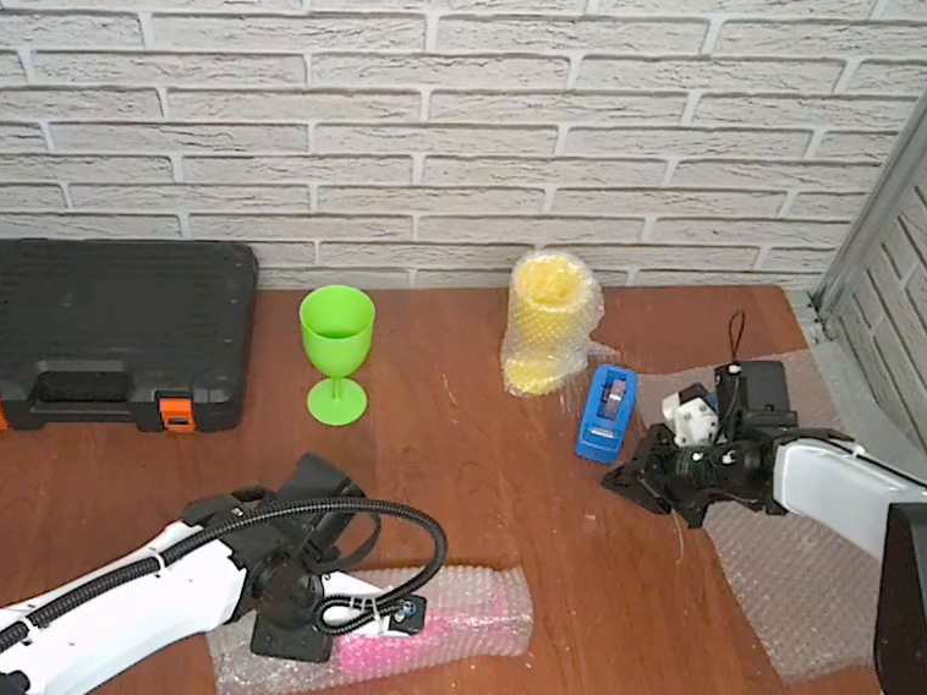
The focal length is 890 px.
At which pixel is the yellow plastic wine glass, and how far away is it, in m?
(549, 290), 1.053 m
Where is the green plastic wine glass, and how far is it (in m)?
(336, 322), 1.033 m
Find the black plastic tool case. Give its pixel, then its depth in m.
(58, 330), 1.105 m
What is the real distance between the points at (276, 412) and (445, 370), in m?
0.225
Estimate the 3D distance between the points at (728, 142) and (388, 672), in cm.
74.8
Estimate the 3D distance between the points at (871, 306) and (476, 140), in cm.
58.3
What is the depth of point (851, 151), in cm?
109.2
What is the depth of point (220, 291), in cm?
112.9
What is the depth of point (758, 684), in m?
0.894
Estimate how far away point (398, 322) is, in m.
1.206
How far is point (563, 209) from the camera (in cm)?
116.6
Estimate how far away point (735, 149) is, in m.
1.096
